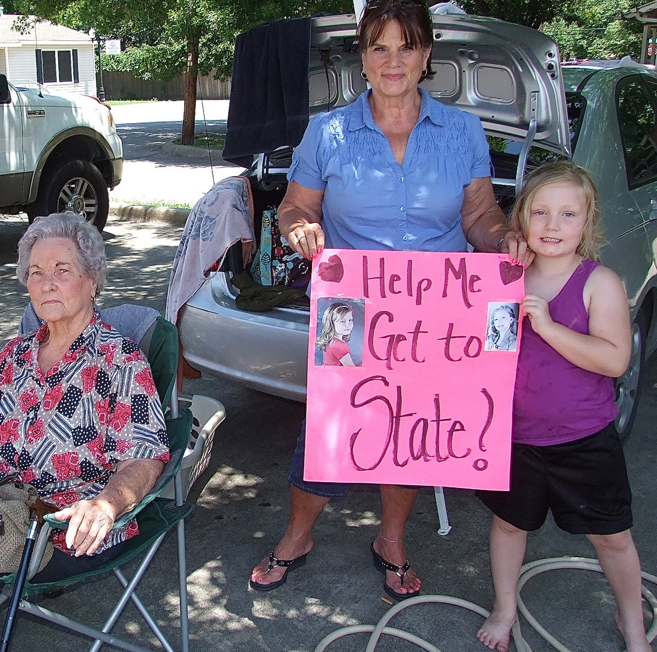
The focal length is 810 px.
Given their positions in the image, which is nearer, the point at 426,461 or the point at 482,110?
the point at 426,461

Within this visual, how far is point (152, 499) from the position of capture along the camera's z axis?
2249mm

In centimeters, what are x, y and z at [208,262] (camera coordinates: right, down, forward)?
(-54, -29, 364)

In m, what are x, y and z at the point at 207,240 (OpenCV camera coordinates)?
(-0.55, -0.39, 3.68)

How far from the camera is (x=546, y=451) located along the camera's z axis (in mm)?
2436

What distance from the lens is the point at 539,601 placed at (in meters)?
2.87

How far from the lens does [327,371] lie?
2472 millimetres

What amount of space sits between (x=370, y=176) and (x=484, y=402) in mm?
785

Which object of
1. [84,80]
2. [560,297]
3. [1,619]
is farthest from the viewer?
[84,80]

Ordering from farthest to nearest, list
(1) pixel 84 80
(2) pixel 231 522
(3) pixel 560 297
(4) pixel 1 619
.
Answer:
(1) pixel 84 80 → (2) pixel 231 522 → (4) pixel 1 619 → (3) pixel 560 297

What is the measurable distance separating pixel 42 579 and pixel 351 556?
1.31 meters

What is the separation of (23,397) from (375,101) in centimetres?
145

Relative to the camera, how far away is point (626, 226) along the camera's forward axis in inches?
140

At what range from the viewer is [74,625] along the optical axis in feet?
7.23

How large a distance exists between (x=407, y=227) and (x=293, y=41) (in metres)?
1.47

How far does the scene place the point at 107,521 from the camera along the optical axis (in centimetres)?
210

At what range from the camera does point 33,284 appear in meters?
2.48

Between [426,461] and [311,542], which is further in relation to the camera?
[311,542]

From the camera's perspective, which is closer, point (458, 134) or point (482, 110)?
point (458, 134)

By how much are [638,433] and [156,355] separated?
2668 millimetres

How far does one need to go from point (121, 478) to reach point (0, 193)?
5902mm

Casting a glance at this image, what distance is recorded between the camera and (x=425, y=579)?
3015 millimetres

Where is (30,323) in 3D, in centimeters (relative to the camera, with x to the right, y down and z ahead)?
(-101, -1, 274)
